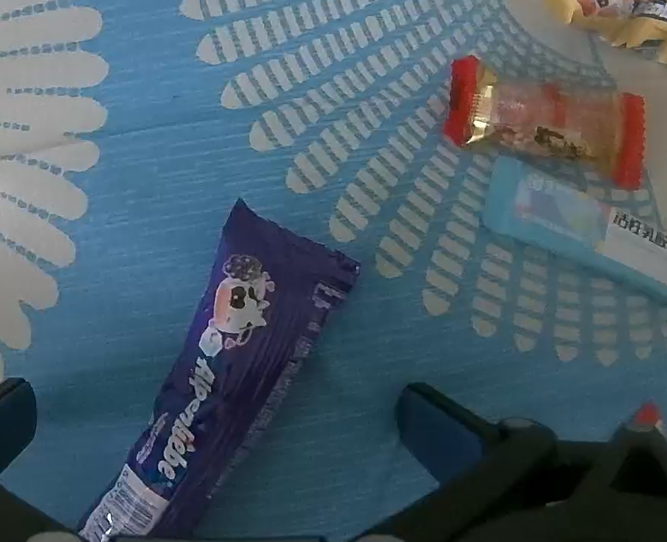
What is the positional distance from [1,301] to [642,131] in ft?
0.70

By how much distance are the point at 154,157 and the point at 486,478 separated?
12.0 centimetres

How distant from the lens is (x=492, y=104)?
159 mm

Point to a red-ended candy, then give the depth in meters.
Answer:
(545, 122), 0.161 meters

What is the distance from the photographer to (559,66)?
6.36 inches

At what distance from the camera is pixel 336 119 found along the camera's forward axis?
0.15 m

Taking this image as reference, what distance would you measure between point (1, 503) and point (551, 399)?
0.15 metres

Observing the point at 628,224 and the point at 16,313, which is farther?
the point at 628,224

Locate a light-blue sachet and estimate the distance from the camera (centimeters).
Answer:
(609, 245), 16.4 centimeters

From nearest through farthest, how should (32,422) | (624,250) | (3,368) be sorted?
(32,422)
(3,368)
(624,250)

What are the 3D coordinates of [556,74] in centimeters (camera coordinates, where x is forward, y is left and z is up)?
(16.2, -7.5, 6.1)

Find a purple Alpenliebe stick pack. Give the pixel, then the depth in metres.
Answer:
(229,387), 0.134 metres

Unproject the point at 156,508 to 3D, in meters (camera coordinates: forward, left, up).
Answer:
(0.126, 0.042, -0.060)

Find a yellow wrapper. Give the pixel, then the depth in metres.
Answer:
(631,13), 0.156 metres

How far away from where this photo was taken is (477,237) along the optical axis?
160mm

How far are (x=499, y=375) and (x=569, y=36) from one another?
0.11 m

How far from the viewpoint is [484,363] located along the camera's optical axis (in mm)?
159

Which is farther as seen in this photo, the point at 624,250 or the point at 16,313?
the point at 624,250

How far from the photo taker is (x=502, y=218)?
161 mm

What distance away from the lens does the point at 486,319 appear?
6.28 inches

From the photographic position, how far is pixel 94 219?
14.7 centimetres
